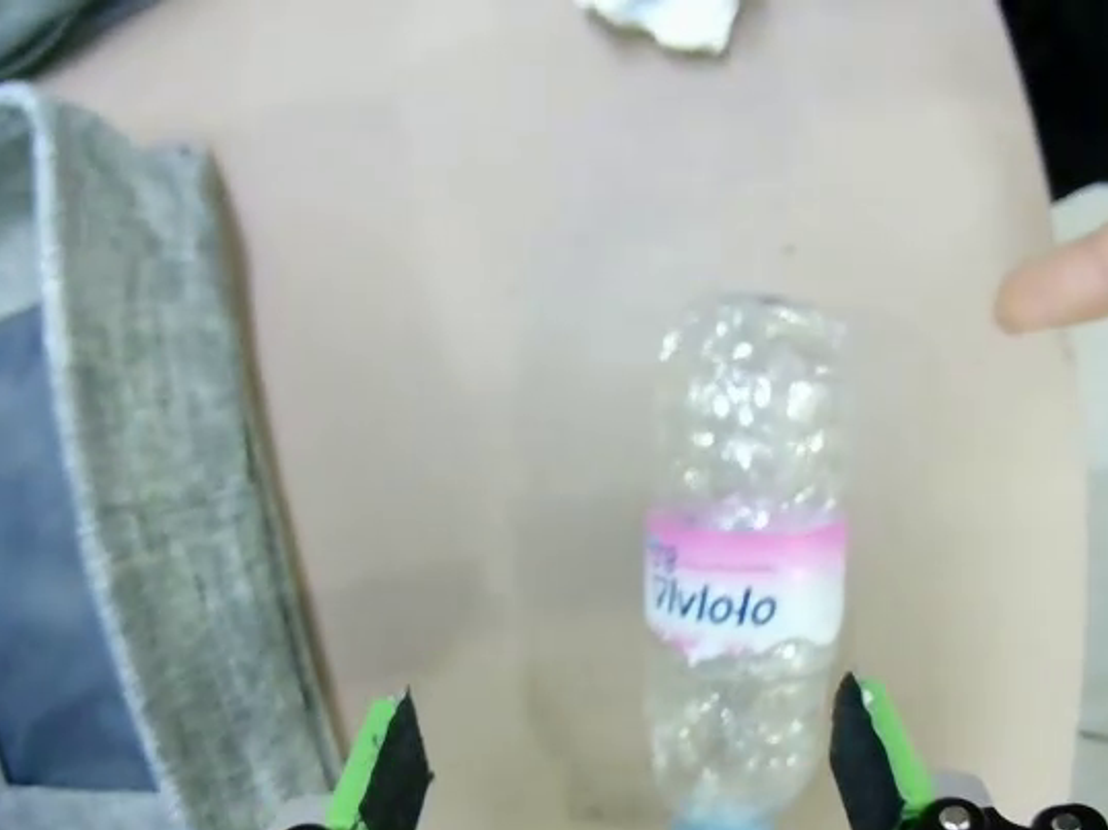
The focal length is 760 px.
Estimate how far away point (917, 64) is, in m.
0.202
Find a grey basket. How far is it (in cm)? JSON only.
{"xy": [87, 359], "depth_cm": 15.9}
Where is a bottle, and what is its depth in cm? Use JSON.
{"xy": [746, 524], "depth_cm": 17.9}
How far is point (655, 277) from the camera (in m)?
0.222
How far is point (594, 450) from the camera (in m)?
0.231
